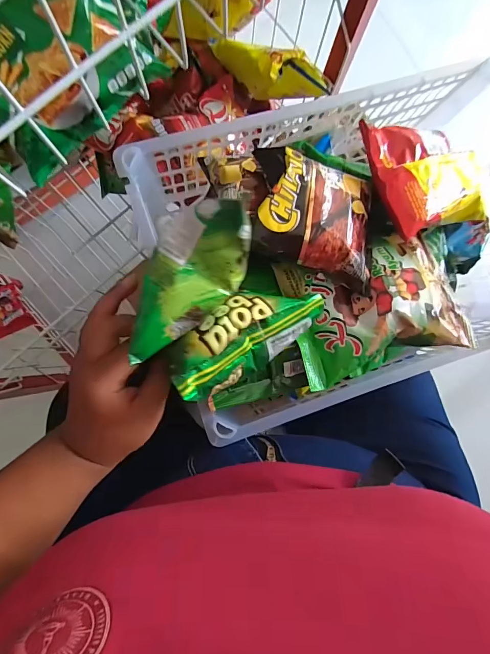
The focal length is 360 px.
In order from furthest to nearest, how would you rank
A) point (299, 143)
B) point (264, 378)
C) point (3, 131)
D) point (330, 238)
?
point (299, 143) > point (264, 378) > point (330, 238) > point (3, 131)

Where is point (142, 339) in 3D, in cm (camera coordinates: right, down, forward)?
(-6.9, 0.8, 24.5)

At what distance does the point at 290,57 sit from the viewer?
0.49 m

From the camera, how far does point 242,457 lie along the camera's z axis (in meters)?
0.34

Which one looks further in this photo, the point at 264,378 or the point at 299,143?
the point at 299,143

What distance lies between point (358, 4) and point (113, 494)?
0.60 m

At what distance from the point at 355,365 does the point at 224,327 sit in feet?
0.49

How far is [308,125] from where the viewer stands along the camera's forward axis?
0.41 m

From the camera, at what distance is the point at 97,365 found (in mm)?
268

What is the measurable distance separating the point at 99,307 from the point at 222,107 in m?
0.38

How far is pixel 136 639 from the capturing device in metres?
0.15

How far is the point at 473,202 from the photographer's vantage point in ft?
1.28

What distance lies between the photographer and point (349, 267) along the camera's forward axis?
343 millimetres

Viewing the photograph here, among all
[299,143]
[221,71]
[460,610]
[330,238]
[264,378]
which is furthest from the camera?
[221,71]

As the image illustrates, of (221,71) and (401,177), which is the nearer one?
(401,177)

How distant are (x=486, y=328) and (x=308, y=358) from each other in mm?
261

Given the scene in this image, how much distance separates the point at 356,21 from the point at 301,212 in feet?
0.97

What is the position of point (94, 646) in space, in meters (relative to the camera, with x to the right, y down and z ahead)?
(-0.060, 0.127, 0.145)

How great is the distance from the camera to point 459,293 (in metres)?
0.55

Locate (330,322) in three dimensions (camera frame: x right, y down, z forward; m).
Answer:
(0.083, -0.004, 0.356)

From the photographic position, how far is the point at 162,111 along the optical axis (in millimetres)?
567

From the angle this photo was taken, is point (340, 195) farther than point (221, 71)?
No

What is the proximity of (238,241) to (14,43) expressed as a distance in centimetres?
19.1
